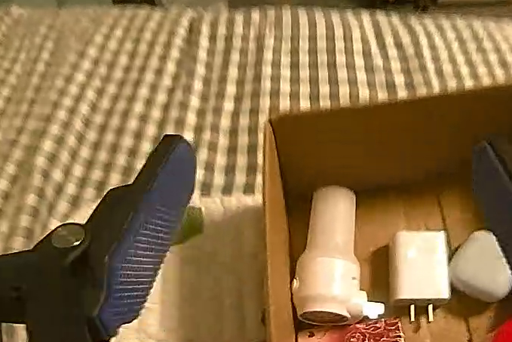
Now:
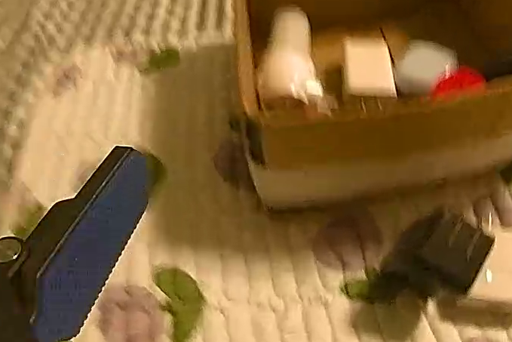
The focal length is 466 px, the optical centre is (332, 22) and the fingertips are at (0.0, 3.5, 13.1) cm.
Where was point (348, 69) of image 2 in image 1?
[399, 271]
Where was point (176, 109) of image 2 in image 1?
[202, 296]
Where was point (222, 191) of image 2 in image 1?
out of view
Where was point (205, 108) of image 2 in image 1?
[234, 294]
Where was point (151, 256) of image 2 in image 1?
out of view
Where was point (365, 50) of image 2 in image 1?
[419, 247]
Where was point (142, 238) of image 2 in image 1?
out of view
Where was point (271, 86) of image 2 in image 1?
[308, 299]
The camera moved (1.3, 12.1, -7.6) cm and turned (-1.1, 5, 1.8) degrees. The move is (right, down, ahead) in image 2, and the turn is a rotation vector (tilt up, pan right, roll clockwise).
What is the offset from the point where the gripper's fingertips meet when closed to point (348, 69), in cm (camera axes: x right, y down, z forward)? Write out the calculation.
Same point in image 1: (399, 271)
Lens distortion: too large to triangulate
Depth by eye ≈ 35.9 cm
Right of the camera = (x - centre x) · depth / focal length = (348 - 332) · 35.9 / 466 = 1.2 cm
Down from the camera = (y - centre y) · depth / focal length = (69 - 22) · 35.9 / 466 = 3.6 cm
From the fingertips = (right, down, depth) - fingertips = (1.2, 3.6, 35.9) - (0.0, 3.5, 13.1) = (1.2, 0.1, 22.8) cm
Would the fingertips close on that exact spot? no
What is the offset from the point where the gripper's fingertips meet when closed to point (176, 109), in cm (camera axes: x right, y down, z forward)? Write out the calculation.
Same point in image 1: (202, 296)
Lens distortion: too large to triangulate
Depth by eye ≈ 34.2 cm
Right of the camera ≈ -12.2 cm
Down from the camera ≈ 6.8 cm
From the fingertips = (right, down, depth) - fingertips = (-12.2, 6.8, 34.2) - (0.0, 3.5, 13.1) = (-12.2, 3.3, 21.1) cm
Would the fingertips close on that exact spot? no
